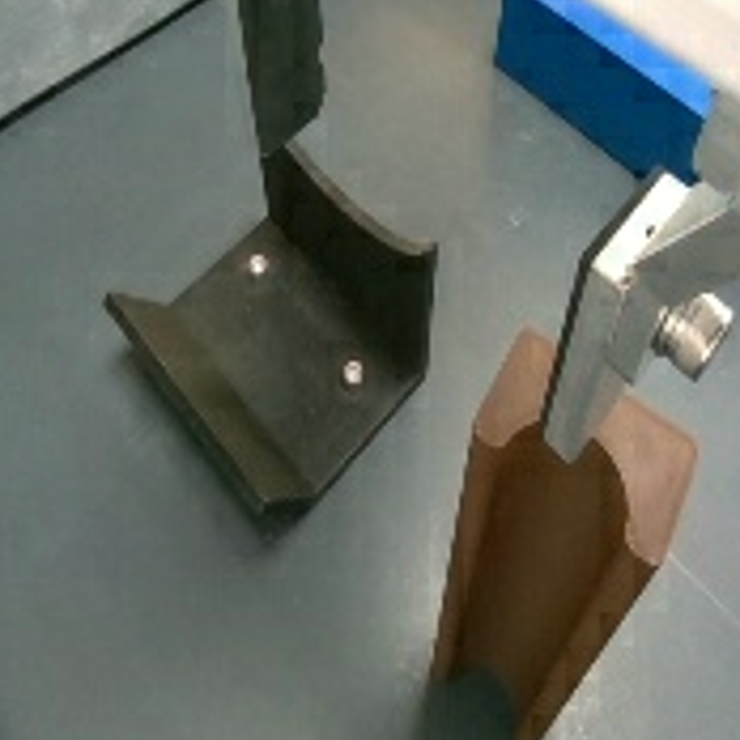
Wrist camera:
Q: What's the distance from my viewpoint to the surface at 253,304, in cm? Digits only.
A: 35.6
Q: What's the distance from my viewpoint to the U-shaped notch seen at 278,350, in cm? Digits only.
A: 34.3
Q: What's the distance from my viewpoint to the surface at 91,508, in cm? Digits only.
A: 31.4
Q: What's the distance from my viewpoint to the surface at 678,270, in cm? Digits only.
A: 10.5
